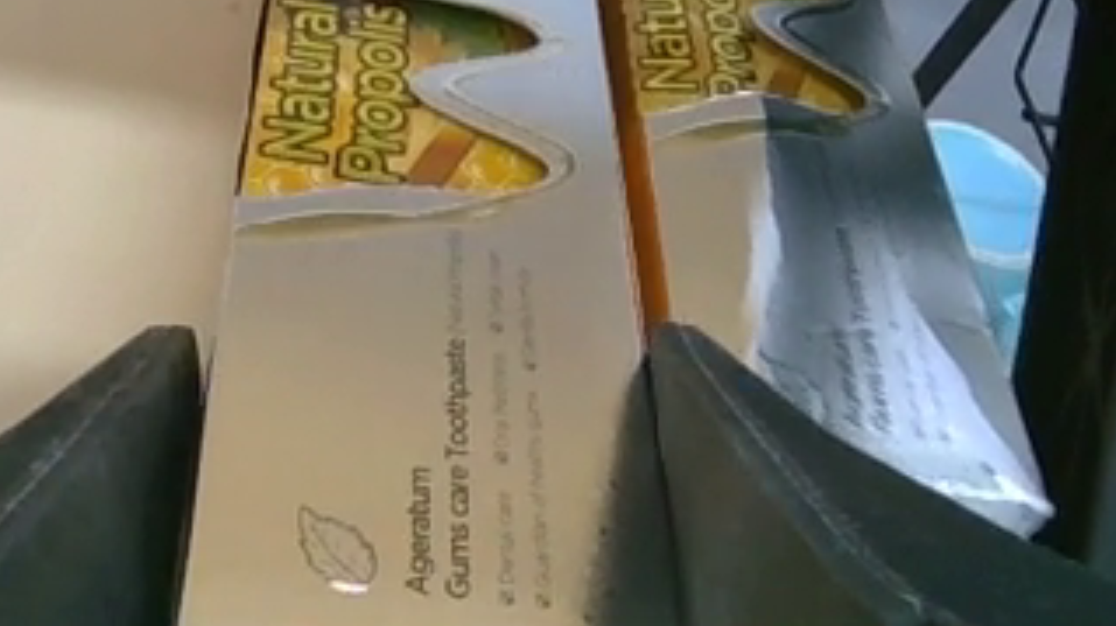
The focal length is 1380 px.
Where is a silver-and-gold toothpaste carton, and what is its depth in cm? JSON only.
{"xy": [425, 589], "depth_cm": 12.6}
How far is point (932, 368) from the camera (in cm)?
16.8
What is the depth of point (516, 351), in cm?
14.8
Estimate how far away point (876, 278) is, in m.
0.176
